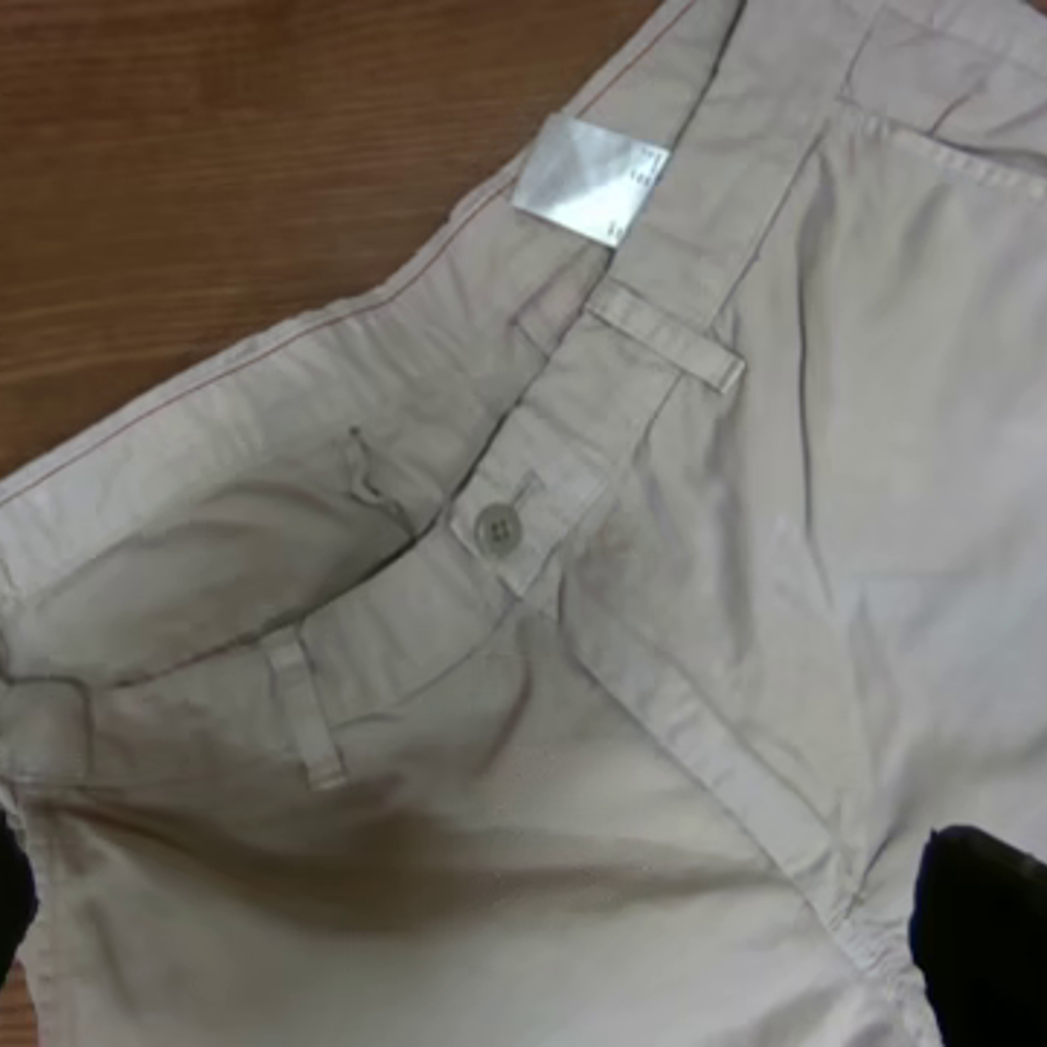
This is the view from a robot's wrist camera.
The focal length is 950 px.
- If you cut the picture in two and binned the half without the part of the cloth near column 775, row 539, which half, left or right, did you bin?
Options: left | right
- left
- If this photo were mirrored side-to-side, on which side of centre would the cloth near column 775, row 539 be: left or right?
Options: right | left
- left
